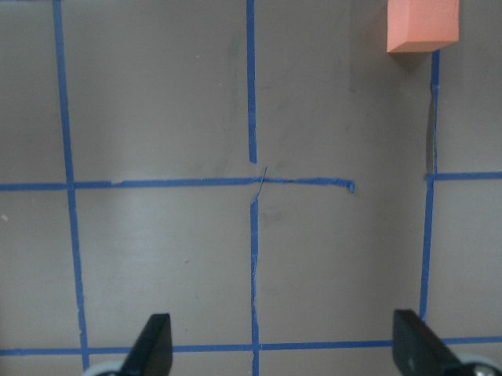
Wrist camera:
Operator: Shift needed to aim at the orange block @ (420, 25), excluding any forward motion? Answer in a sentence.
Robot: 173 millimeters to the right and 214 millimeters up should do it.
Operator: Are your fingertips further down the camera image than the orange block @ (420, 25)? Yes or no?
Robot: Yes.
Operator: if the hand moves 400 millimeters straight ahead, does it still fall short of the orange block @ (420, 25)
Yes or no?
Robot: No
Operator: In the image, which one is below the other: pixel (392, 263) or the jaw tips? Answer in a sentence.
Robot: In the image, the jaw tips are below pixel (392, 263).
